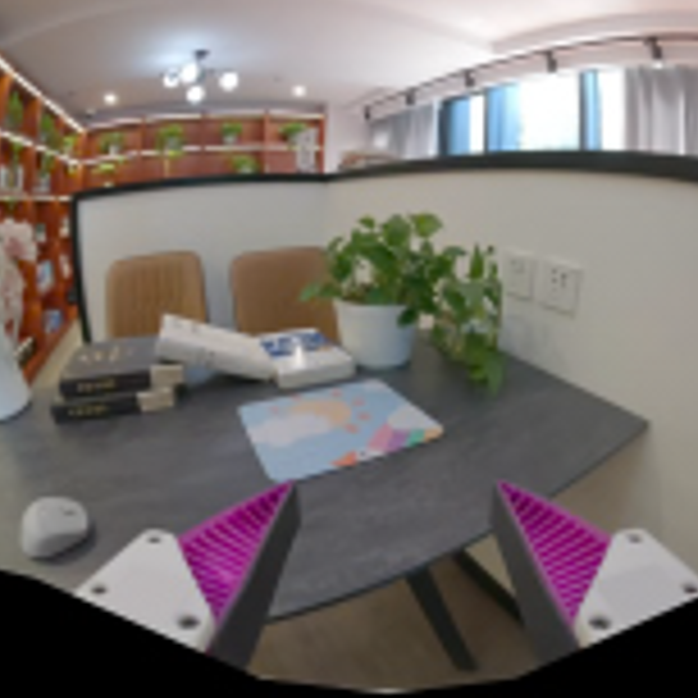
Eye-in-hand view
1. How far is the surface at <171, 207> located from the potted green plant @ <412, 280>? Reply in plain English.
1.233 m
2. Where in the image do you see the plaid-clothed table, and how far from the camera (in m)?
I don't see any plaid-clothed table in this image.
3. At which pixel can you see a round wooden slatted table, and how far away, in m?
No round wooden slatted table in view, so I can't say.
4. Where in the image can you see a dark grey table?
<426, 485>
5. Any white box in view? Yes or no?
yes
